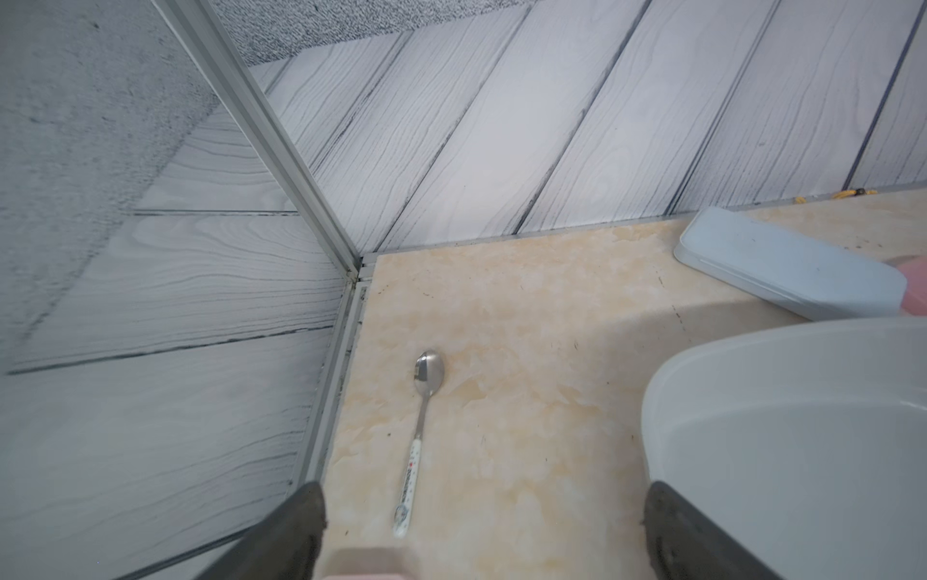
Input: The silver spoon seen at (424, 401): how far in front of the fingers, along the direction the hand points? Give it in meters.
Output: 0.210m
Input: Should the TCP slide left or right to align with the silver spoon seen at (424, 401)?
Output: left
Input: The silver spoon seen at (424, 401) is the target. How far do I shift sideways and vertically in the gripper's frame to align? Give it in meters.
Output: left 0.054m and down 0.160m
